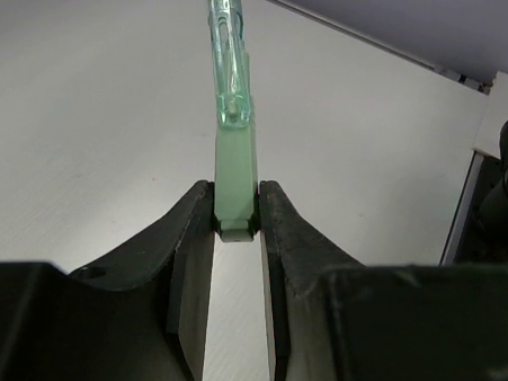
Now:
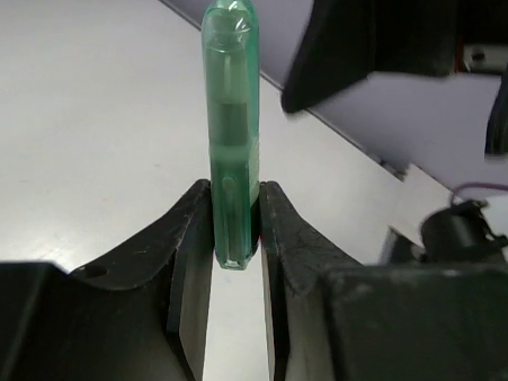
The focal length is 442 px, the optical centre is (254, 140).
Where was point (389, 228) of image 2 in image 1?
[473, 150]
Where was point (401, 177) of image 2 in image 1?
[487, 90]
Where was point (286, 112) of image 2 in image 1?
moved
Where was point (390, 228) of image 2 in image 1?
[474, 150]
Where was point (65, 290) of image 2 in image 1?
on the gripper
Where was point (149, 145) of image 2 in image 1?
[192, 117]
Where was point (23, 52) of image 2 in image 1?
[64, 55]
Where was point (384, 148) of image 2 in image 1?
[463, 61]
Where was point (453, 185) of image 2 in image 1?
out of view
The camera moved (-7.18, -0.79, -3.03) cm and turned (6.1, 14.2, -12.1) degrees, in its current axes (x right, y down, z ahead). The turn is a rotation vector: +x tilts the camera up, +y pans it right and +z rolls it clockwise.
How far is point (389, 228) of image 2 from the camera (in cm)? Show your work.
In image 1: (473, 150)
Lens distortion: small
With the camera's turn undone = (473, 150) rotated by (-6.1, -14.2, 12.1) degrees = (341, 226)
Disparity in x = 341 - 389 = -48 px
Pixels from centre = 341 - 254 = 87 px
Depth = (focal length · move right - pixels from centre · move ahead) / disparity = (442 · (-7.18) - 87 · (-3.03)) / (-48) = (-3173.56 - (-263.61)) / (-48) = -2909.95 / (-48) = 60.6 cm
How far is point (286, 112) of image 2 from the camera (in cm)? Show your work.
In image 1: it moved, so can't triangulate
Depth by eye ≈ 18.4 cm
